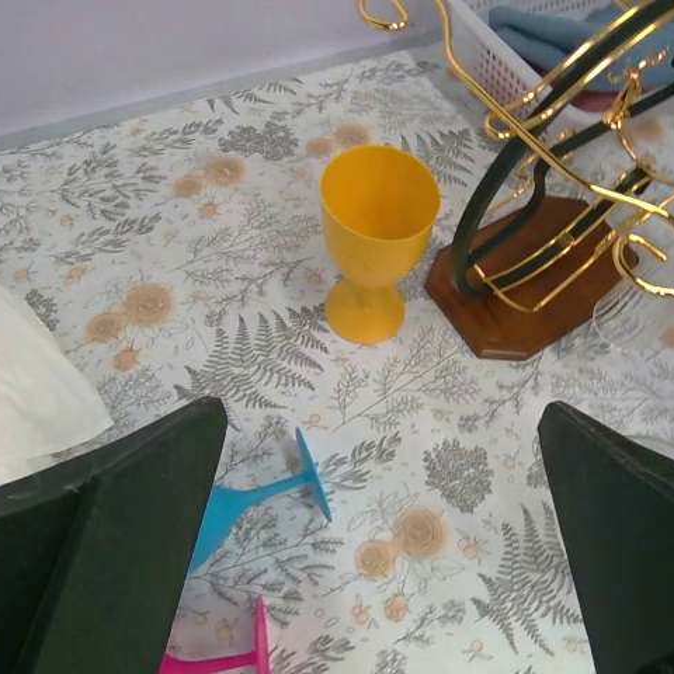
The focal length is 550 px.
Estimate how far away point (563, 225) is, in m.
0.57
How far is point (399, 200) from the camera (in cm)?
41.1
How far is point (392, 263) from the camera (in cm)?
37.9
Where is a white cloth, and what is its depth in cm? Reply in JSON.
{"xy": [16, 406], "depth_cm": 42.1}
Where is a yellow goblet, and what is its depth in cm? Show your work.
Location: (378, 193)
Opposite edges: (327, 245), (426, 245)
Apparent size = 426 - 327 = 99 px
True size: about 6.9 cm
Distance = focal length * true size / apparent size = 550 * 6.9 / 99 = 38.3 cm
